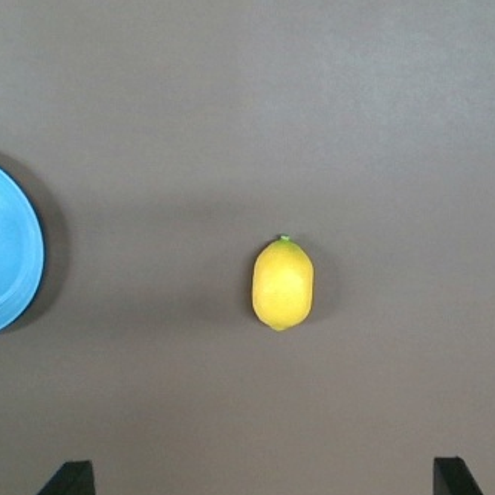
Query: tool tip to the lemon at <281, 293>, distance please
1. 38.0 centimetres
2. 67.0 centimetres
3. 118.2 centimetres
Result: 1. 38.0 centimetres
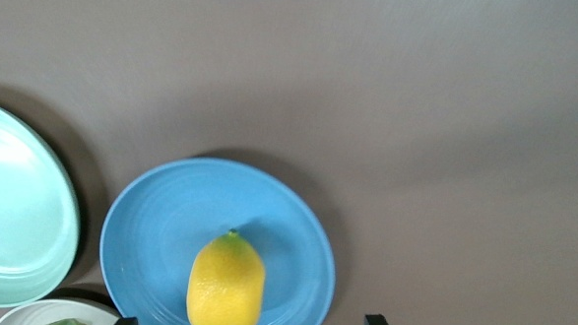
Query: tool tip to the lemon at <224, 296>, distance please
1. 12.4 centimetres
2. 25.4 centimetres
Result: 1. 12.4 centimetres
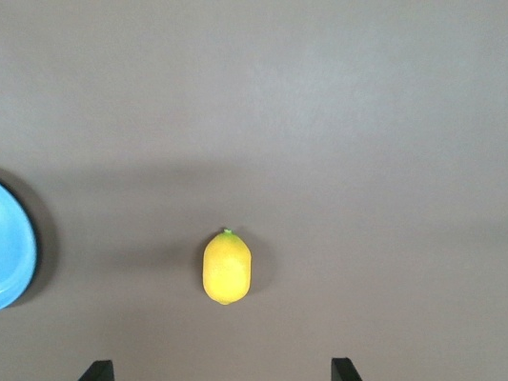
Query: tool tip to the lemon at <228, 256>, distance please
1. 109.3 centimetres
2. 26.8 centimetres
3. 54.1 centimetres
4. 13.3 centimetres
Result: 2. 26.8 centimetres
